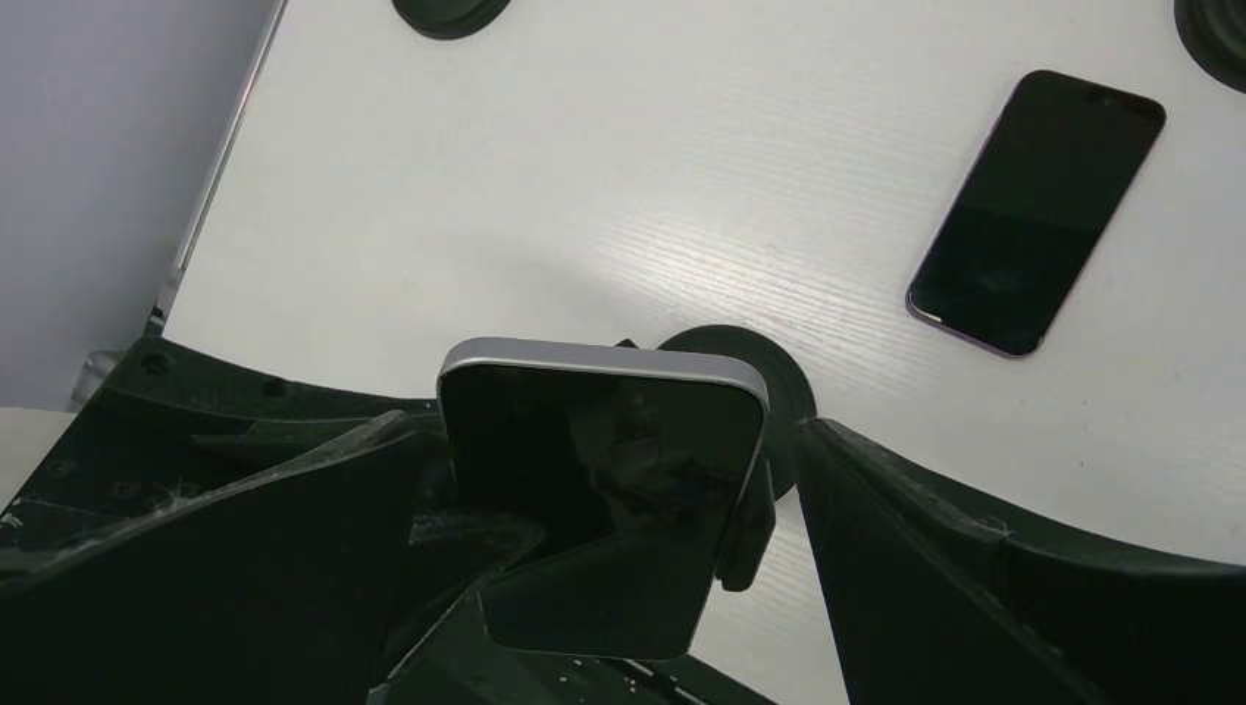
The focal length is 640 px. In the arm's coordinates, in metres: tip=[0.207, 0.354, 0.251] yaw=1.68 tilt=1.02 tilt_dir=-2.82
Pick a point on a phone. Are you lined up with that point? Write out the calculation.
Phone: pixel (1074, 132)
Where the gripper would land, going straight down: (607, 427)
Offset right in the image ≈ 0.176 m
Offset up in the image ≈ 0.153 m
Image right, in the arm's axes = (cos(yaw), sin(yaw)) = (cos(1.68), sin(1.68)) = (-0.109, 0.994)
Image up, in the arm's axes = (-sin(yaw), cos(yaw)) = (-0.994, -0.109)
Move = offset right × image right + offset up × image up = 0.176 × (-0.109, 0.994) + 0.153 × (-0.994, -0.109) = (-0.171, 0.158) m
Target = tip + move = (0.207, 0.354) + (-0.171, 0.158) = (0.036, 0.512) m
Distance to move = √((-0.171)² + 0.158²) = 0.233 m
Lined up (within 0.02 m)? 0.233 ≥ 0.02, so no
